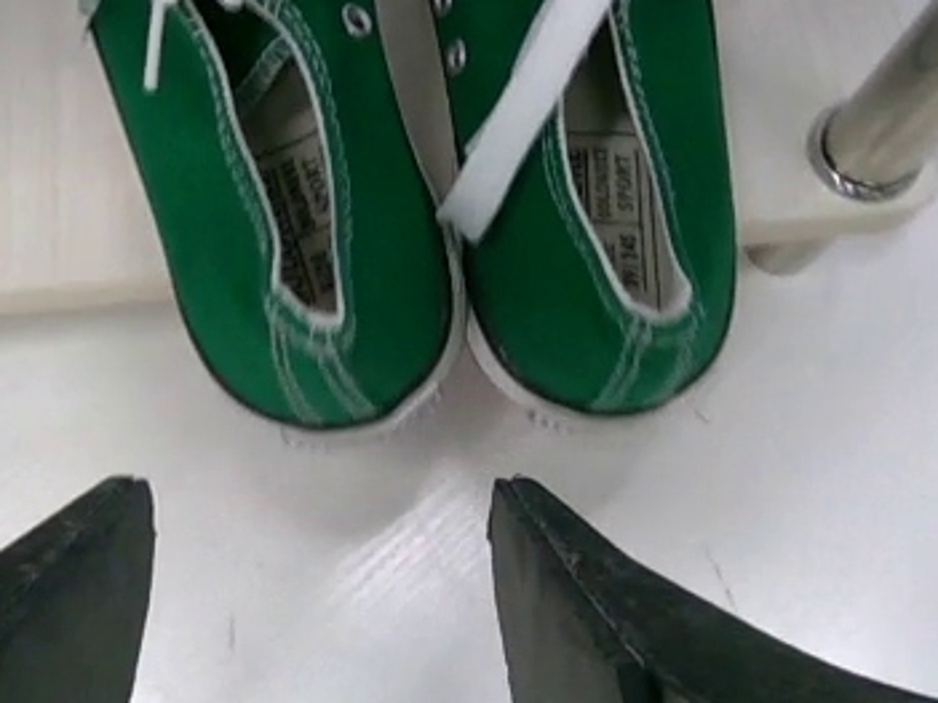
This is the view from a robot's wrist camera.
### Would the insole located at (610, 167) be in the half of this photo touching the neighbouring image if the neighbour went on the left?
no

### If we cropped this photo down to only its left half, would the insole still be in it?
no

